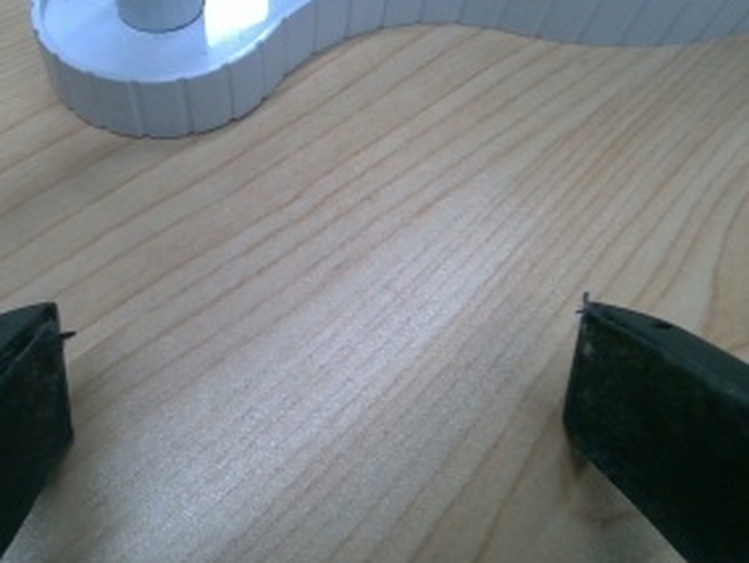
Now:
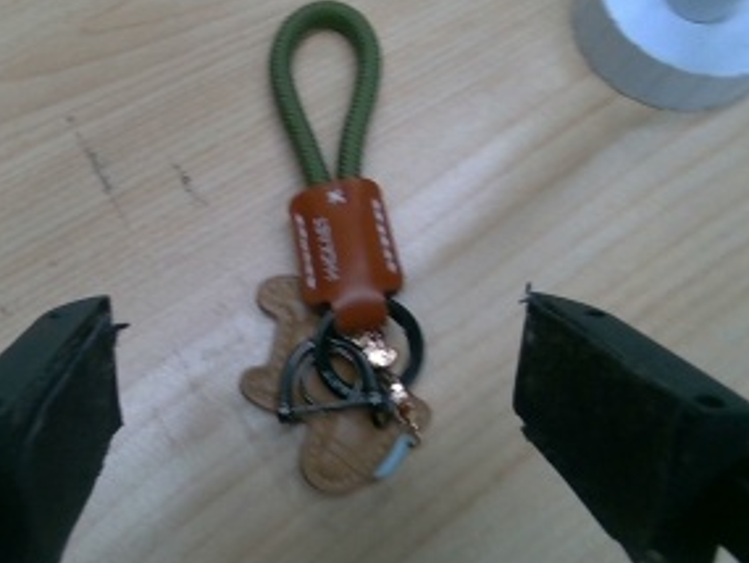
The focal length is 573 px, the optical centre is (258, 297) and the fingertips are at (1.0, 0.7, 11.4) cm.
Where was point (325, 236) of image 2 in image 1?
out of view
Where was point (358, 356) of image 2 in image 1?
out of view
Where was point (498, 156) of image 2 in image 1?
out of view
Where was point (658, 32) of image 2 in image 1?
[110, 52]
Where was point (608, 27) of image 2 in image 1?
[56, 61]
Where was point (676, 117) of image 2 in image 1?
[154, 146]
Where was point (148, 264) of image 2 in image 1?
out of view
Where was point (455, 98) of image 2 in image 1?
out of view
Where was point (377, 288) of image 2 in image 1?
out of view
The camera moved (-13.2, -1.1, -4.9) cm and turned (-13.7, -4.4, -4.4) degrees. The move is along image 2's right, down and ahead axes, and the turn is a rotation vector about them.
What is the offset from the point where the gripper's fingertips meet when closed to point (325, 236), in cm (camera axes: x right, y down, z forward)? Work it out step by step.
In image 1: out of view, so can't triangulate
Estimated depth: about 14.6 cm
Right of the camera = (x - centre x) * depth / focal length = (325 - 258) * 14.6 / 573 = 1.7 cm
Down from the camera = (y - centre y) * depth / focal length = (236 - 297) * 14.6 / 573 = -1.6 cm
From the fingertips = (right, down, depth) - fingertips = (1.7, -1.6, 14.6) - (1.0, 0.7, 11.4) = (0.7, -2.3, 3.2) cm
Between the fingers? no
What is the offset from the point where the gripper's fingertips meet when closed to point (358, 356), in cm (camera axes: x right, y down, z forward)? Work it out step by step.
In image 1: out of view, so can't triangulate
Estimated depth: about 14.3 cm
Right of the camera = (x - centre x) * depth / focal length = (358 - 258) * 14.3 / 573 = 2.5 cm
Down from the camera = (y - centre y) * depth / focal length = (356 - 297) * 14.3 / 573 = 1.5 cm
From the fingertips = (right, down, depth) - fingertips = (2.5, 1.5, 14.3) - (1.0, 0.7, 11.4) = (1.5, 0.8, 2.9) cm
Between the fingers? no
